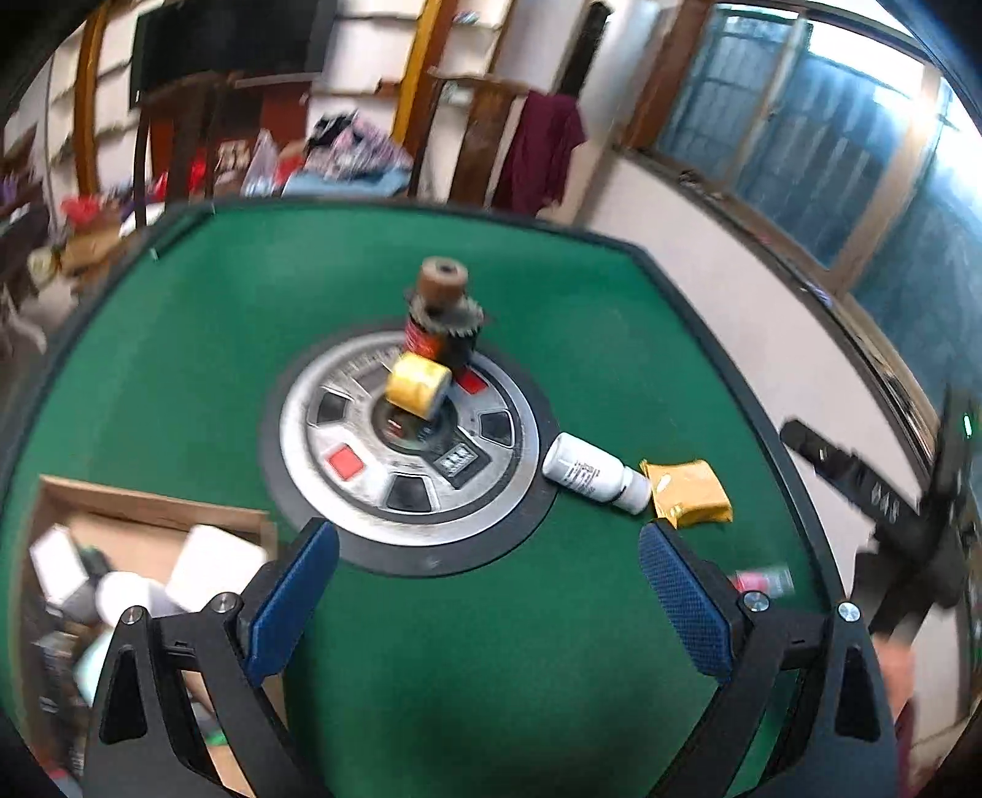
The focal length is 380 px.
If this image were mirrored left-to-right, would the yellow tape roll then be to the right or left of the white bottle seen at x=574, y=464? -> Right
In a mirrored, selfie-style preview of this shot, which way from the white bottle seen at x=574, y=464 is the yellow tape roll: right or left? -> Right
